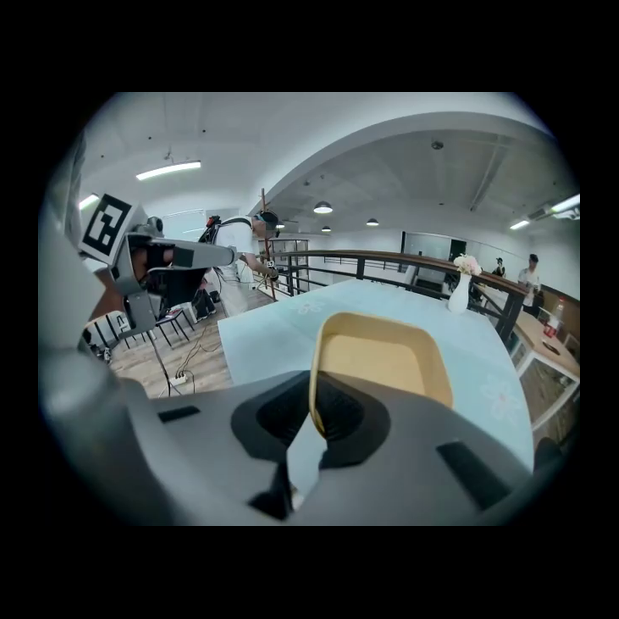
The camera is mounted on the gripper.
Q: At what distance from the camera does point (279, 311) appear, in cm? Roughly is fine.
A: 52
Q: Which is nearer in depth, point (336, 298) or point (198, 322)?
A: point (336, 298)
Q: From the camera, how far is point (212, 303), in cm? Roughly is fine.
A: 209
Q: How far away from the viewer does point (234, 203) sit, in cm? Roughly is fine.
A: 250
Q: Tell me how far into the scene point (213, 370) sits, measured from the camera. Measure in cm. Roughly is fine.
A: 102
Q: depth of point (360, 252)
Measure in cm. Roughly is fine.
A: 106
